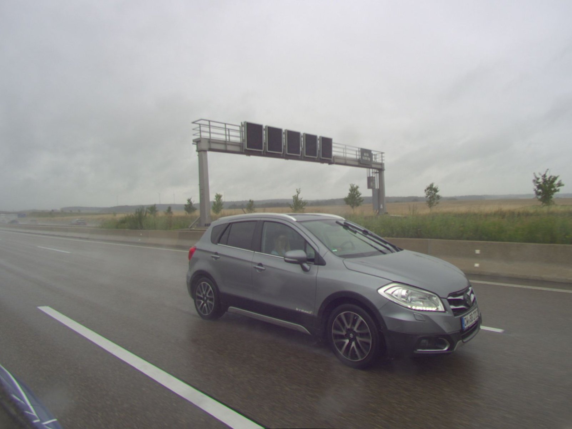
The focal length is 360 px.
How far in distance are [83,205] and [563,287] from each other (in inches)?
368

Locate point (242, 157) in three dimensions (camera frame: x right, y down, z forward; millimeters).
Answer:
(-2602, -3384, 21823)

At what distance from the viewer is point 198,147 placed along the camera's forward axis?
19.6m

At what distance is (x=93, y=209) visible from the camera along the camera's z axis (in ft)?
14.3

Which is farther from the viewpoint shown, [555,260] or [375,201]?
[375,201]

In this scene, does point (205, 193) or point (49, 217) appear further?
point (205, 193)

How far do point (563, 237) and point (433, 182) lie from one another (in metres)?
29.5

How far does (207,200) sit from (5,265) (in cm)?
917

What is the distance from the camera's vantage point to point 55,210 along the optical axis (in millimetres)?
4112

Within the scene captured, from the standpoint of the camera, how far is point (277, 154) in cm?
2293

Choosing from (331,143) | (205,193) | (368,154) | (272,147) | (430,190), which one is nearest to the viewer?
(205,193)

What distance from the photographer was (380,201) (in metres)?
33.5

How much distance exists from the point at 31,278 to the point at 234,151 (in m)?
13.1

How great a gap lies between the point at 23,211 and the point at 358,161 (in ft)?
93.6

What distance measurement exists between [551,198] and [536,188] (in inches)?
69.8

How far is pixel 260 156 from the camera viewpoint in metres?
21.7

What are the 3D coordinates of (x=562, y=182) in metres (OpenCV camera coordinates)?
(23.18, -2.64, 28.78)

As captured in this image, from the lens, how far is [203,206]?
19.6m

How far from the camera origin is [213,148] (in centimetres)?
1985

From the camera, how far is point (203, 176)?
19527 millimetres

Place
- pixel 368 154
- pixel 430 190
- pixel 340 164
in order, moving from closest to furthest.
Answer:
pixel 340 164, pixel 368 154, pixel 430 190

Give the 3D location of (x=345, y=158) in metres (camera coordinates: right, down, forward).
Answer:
(4.87, -4.46, 28.86)

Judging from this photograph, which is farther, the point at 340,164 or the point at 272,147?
the point at 340,164
